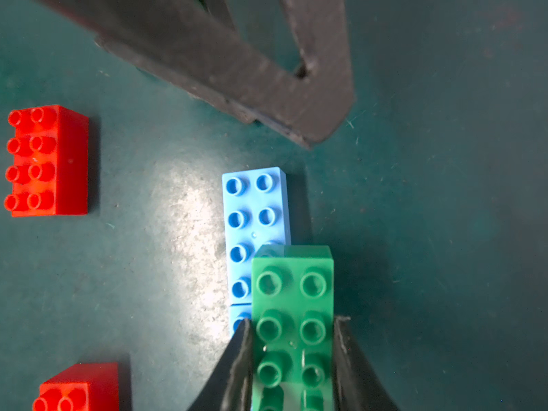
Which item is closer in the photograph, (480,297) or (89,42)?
(480,297)

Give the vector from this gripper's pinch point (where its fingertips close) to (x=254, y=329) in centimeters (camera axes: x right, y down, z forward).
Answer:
(-1.1, -0.7, -1.0)

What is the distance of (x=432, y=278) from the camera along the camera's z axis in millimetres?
125

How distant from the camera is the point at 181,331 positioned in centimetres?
14.9

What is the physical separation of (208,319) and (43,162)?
13.7 cm

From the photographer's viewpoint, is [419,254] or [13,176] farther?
[13,176]

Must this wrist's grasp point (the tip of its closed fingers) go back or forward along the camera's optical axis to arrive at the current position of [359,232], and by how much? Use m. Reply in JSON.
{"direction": "forward", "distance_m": 0.038}

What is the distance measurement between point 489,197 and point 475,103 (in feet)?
0.164

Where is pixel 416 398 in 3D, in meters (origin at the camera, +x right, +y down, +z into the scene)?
(0.078, 0.098, 0.123)

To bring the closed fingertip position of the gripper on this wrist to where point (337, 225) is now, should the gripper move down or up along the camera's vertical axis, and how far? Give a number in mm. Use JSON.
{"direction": "up", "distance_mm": 39}

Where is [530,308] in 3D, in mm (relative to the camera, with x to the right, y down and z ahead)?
(136, 51, 117)

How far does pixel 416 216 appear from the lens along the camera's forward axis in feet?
0.422

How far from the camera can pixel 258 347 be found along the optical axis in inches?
3.33

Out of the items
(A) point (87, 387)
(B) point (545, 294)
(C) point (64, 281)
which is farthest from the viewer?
(C) point (64, 281)

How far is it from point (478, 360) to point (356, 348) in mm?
105

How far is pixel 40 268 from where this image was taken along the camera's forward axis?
170mm

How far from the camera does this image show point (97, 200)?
0.165 meters

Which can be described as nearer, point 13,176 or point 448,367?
point 448,367

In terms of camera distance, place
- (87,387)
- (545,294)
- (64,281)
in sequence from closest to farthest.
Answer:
(545,294) → (87,387) → (64,281)

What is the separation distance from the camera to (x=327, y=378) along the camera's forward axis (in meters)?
0.066

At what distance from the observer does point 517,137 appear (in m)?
0.122

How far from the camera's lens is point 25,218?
0.576 ft

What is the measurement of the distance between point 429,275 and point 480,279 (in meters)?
0.026

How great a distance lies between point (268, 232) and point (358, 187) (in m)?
0.061

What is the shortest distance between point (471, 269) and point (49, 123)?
262mm

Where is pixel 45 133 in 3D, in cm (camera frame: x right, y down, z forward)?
(-14.4, -4.2, 15.1)

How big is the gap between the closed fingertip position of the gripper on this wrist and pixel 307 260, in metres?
0.034
